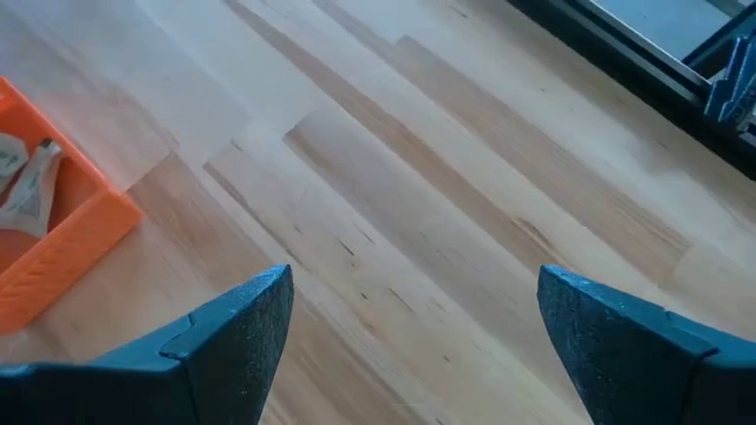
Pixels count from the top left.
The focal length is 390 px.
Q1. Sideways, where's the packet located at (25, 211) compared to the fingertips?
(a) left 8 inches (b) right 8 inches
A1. (a) left 8 inches

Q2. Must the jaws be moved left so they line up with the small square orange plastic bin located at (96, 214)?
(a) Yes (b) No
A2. (a) Yes

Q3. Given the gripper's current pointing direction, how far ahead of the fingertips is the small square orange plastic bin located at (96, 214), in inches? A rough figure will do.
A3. 3 inches

